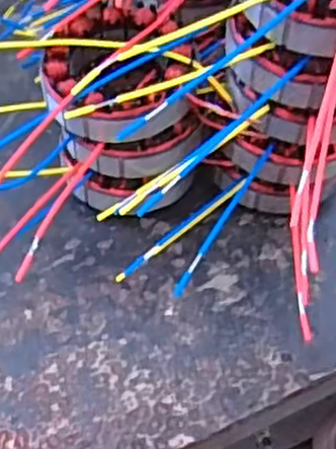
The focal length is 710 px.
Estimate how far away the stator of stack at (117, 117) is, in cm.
39.4
